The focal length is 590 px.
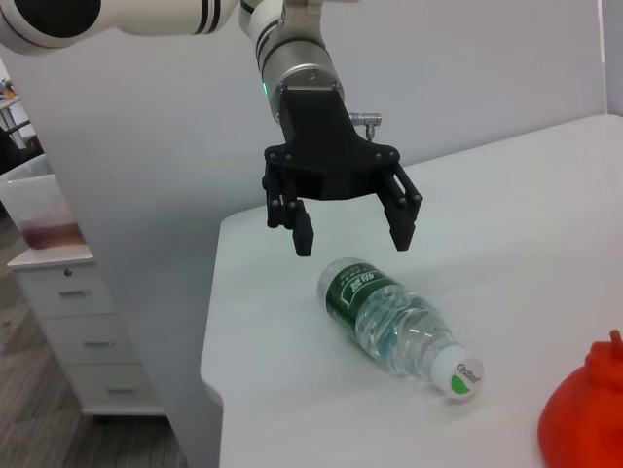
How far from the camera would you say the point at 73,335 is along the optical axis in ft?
5.386

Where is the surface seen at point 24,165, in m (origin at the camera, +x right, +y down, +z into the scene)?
(-0.820, -0.196, 1.666)

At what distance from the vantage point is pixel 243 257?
0.728 metres

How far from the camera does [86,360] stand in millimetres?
1679

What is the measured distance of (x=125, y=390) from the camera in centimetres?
171.3

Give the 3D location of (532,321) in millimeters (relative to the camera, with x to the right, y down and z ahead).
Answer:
(172, 69, 476)

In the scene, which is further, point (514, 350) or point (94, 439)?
point (94, 439)

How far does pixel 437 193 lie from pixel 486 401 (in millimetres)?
400

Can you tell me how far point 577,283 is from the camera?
1.666ft

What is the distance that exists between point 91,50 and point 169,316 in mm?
417

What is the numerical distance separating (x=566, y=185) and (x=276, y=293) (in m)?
0.360

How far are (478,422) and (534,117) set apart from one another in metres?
0.623

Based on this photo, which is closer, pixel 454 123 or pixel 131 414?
pixel 454 123

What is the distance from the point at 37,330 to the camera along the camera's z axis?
2411 mm

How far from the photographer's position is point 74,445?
66.89 inches

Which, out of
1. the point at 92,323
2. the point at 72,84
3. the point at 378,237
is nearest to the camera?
the point at 378,237

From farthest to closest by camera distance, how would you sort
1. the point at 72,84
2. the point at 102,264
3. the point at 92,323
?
1. the point at 92,323
2. the point at 102,264
3. the point at 72,84

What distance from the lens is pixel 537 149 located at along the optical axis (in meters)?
0.820

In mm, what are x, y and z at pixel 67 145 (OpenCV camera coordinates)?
(-346, -124, 823)

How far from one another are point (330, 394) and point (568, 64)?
0.654 metres

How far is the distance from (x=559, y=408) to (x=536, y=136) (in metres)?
0.613

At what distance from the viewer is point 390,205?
16.58 inches
